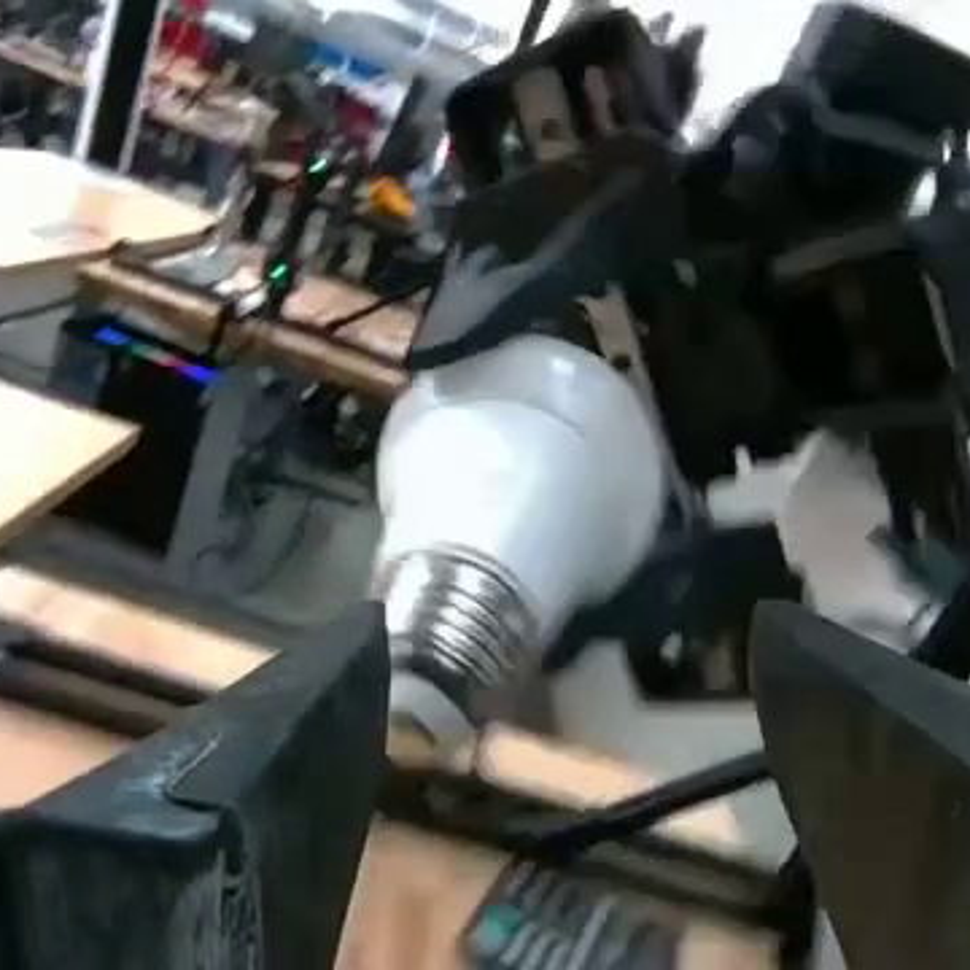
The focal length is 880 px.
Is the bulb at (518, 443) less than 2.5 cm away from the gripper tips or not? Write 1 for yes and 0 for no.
0
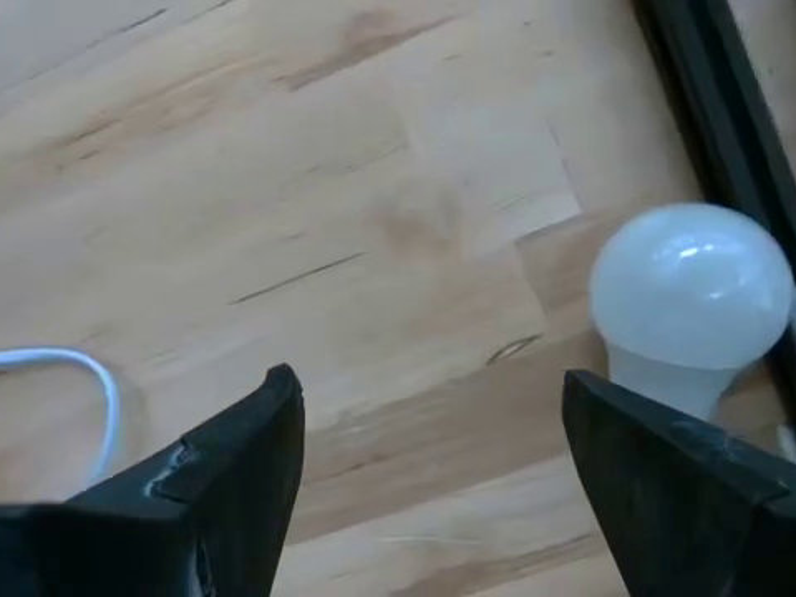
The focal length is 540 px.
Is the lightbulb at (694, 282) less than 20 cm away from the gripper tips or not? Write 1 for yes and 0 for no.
1
